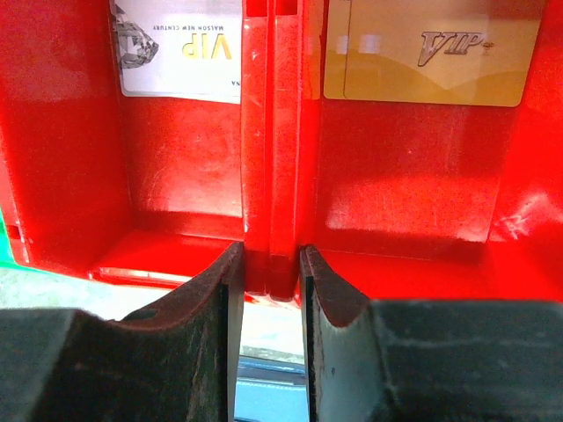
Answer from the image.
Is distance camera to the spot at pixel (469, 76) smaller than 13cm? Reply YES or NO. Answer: NO
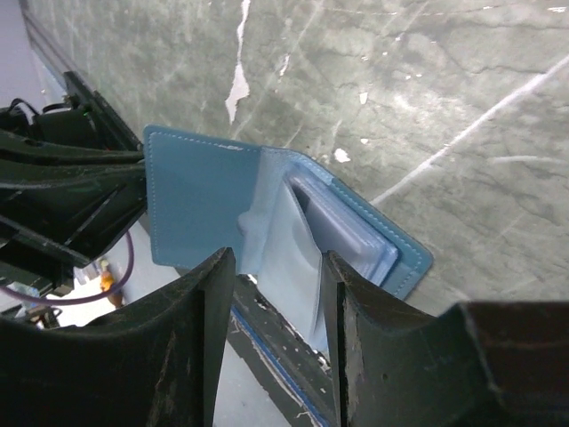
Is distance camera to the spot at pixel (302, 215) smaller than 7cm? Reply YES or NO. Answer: NO
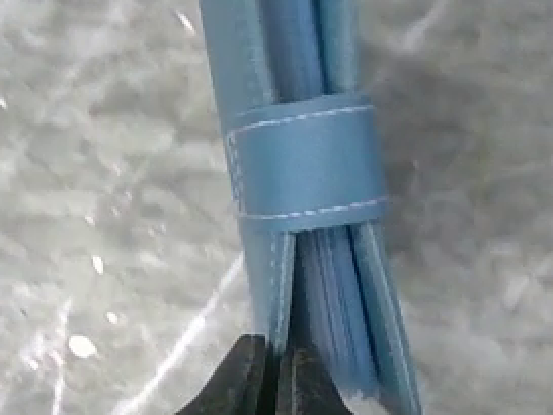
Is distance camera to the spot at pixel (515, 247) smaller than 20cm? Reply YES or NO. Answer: NO
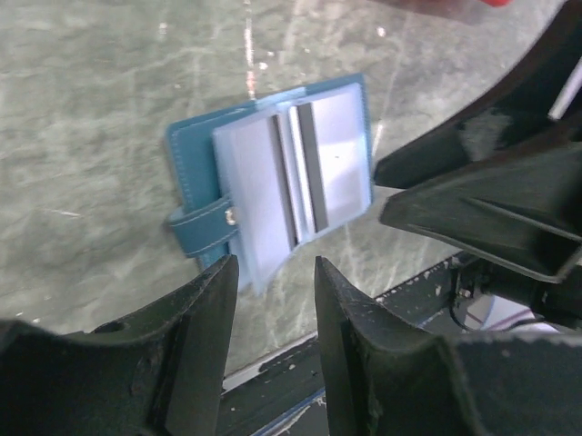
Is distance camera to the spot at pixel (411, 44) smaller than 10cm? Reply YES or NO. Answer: NO
